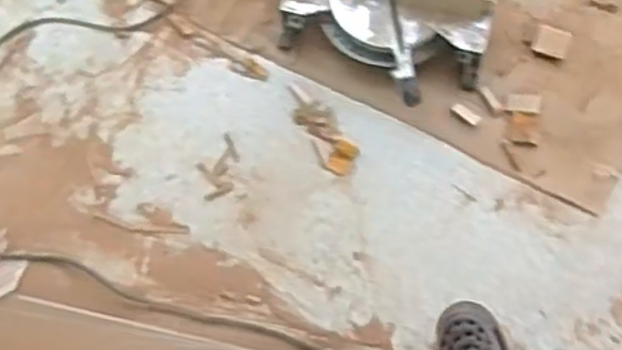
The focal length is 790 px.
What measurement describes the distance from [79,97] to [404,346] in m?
0.824

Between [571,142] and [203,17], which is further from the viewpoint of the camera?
[203,17]

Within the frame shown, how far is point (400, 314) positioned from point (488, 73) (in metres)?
0.513

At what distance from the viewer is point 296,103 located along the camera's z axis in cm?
161.9

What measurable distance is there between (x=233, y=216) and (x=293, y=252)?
140 millimetres

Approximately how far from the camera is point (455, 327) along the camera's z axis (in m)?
1.318

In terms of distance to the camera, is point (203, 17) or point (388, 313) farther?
point (203, 17)

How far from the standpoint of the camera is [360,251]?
5.031ft

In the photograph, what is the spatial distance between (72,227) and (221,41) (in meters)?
0.474

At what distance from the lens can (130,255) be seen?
1575mm

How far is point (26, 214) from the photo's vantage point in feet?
5.322

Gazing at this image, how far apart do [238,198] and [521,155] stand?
0.565 meters

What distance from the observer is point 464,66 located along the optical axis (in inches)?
60.72

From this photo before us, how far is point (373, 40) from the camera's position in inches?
61.30

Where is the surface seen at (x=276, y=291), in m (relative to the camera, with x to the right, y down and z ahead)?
(-0.063, 0.225, 1.536)

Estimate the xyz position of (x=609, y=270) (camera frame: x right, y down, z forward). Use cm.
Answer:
(56.6, 18.1, 144.6)

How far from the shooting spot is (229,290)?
61.07 inches

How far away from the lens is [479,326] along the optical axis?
51.62 inches

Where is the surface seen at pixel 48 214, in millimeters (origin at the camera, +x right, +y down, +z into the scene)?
(-511, 78, 1608)

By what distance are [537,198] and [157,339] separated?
786 millimetres
